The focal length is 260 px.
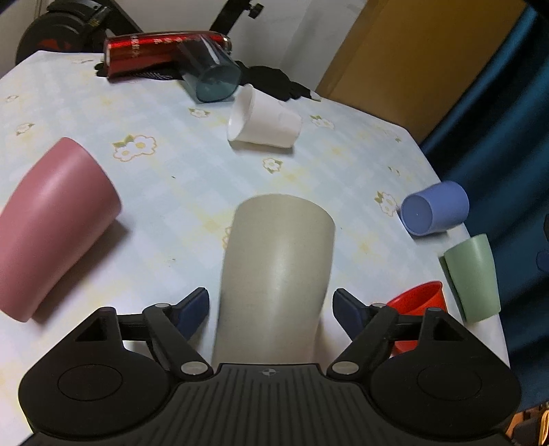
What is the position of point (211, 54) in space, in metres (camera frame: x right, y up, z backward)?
(-0.075, 0.220, -0.258)

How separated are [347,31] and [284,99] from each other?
0.273 metres

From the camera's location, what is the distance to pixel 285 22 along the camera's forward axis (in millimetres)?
764

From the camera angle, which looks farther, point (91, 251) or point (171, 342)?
point (91, 251)

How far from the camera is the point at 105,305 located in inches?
5.34

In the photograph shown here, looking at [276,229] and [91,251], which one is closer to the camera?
[276,229]

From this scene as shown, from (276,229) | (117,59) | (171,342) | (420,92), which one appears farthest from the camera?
(420,92)

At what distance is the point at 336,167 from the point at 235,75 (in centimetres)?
17.3

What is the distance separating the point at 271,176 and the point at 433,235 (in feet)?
0.810

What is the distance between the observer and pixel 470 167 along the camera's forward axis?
466 millimetres

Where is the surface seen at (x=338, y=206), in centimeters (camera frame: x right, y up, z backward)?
(7.1, 2.7, -26.9)

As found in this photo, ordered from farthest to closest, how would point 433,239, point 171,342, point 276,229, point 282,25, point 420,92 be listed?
point 282,25 → point 420,92 → point 433,239 → point 276,229 → point 171,342

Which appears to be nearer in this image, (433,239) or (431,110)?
(433,239)

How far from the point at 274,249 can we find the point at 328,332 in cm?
10.1

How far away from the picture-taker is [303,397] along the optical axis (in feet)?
0.164

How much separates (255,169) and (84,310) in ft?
0.654

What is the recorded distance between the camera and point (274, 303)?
115 millimetres

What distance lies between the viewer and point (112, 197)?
132 mm

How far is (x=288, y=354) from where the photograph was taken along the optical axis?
0.364 ft

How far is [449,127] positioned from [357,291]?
0.566m

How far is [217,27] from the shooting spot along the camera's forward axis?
1.826 ft

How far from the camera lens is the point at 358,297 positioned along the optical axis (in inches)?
8.37

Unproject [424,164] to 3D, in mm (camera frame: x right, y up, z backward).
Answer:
(318, 140, -456)
